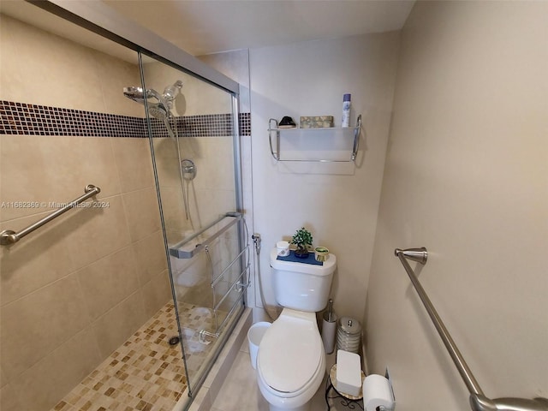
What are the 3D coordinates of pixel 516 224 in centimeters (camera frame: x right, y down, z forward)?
(43, 3, 38)

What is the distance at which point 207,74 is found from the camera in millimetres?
1274

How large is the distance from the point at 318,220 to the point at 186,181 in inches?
37.1

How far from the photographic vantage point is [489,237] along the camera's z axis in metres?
0.45

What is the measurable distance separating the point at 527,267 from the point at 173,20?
1658 mm

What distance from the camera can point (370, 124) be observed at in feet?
4.44

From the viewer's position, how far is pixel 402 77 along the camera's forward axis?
3.74 feet

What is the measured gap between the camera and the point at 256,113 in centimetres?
154

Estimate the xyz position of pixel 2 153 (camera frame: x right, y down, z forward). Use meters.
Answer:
(-1.32, -0.25, 1.05)

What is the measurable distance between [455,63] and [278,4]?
0.84 meters

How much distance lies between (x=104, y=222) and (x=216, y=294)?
0.95m

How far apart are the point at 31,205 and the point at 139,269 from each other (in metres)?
0.89

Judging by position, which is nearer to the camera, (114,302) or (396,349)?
(396,349)

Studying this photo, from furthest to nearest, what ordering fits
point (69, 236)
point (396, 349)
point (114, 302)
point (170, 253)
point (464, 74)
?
1. point (114, 302)
2. point (69, 236)
3. point (170, 253)
4. point (396, 349)
5. point (464, 74)

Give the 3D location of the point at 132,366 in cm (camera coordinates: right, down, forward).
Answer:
(-104, 118, 158)

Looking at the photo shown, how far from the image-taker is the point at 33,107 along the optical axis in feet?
3.76

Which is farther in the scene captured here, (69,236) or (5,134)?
(69,236)

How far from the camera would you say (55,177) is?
126cm

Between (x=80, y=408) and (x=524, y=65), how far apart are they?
2.42 metres

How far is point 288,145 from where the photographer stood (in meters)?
1.52

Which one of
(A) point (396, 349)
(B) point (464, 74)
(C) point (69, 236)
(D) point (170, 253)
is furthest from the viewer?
(C) point (69, 236)

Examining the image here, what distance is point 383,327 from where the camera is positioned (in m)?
1.16

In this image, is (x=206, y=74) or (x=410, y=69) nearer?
(x=410, y=69)
